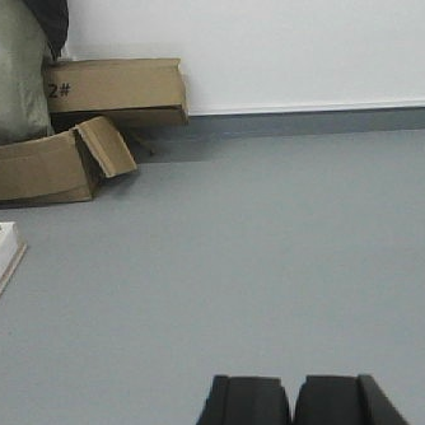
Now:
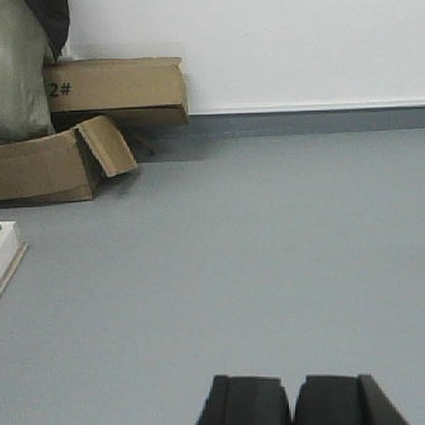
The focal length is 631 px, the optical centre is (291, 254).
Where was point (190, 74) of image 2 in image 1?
[189, 75]
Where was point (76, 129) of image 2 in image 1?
[76, 129]
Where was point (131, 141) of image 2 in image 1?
[131, 142]
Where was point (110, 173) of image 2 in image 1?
[109, 174]
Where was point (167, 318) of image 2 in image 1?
[166, 319]
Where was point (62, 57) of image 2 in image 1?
[62, 58]
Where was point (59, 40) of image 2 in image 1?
[58, 40]
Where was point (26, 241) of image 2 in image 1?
[25, 241]
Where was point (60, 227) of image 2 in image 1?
[59, 227]
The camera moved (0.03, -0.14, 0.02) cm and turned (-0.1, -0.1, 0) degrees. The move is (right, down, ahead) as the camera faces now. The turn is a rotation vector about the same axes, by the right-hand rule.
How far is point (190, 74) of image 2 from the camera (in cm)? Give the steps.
Match in image 1: (189, 75)
Lens distortion: small
With the camera's turn undone = (189, 75) rotated by (0.1, 0.1, 0) degrees = (190, 74)
Parallax in x = 190 − 190 = 0 px, too small to triangulate
Depth by eye ≈ 258.7 cm
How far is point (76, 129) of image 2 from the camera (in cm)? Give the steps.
Match in image 1: (76, 129)
Lens distortion: small
With the camera's turn undone = (76, 129) rotated by (0.1, 0.1, 0) degrees = (77, 128)
Parallax in x = 77 − 76 = 1 px, too small to triangulate
Depth by eye ≈ 215.2 cm
